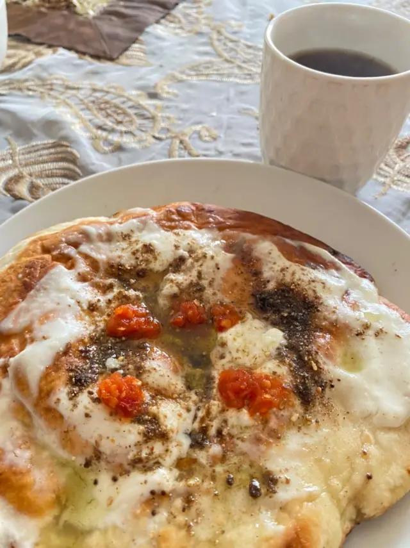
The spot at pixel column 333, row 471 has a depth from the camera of 346 mm.
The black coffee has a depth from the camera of 467 mm.
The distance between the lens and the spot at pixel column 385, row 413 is 358 mm.
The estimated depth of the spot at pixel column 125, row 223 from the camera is 413 mm.
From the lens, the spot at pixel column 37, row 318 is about 374 mm away.
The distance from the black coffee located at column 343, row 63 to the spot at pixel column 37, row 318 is 226 mm.
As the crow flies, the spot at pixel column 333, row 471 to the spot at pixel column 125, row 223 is 157 mm.
